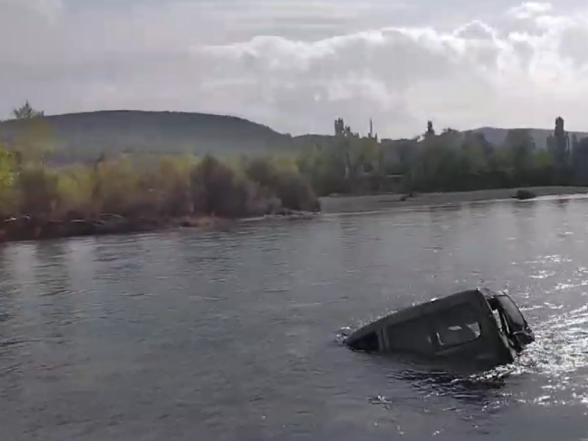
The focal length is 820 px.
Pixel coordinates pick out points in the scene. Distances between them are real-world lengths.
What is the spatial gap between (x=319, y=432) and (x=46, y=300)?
24292mm

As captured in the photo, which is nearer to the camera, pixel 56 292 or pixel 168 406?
pixel 168 406

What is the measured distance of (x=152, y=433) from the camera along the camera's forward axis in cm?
1797

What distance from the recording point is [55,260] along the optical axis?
59.5 meters

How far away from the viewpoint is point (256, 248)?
6117cm

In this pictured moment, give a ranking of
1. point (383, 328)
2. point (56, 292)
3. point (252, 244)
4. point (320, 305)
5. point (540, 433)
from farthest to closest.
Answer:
point (252, 244), point (56, 292), point (320, 305), point (383, 328), point (540, 433)

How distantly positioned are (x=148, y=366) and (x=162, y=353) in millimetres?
1635

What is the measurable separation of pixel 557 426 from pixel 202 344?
12.9 meters

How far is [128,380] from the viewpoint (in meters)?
22.6

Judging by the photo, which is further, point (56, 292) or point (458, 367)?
point (56, 292)

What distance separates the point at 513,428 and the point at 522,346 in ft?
21.4

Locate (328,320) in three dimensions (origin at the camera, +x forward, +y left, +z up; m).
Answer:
(29.51, -1.25, -3.59)

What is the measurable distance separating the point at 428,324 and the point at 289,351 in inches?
186

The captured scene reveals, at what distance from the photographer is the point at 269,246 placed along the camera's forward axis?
203ft

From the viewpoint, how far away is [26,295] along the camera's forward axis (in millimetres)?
40230

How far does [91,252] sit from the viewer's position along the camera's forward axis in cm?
6553

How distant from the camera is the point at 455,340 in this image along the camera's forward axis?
22632 millimetres

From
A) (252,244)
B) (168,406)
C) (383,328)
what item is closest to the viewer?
(168,406)

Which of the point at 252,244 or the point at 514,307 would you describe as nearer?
the point at 514,307

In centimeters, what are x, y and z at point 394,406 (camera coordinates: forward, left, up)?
(1894, -233, -429)

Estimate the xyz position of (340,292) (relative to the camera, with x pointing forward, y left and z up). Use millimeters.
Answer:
(36270, -2048, -3166)

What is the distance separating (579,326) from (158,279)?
24.8m

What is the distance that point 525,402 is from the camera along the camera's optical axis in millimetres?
18611
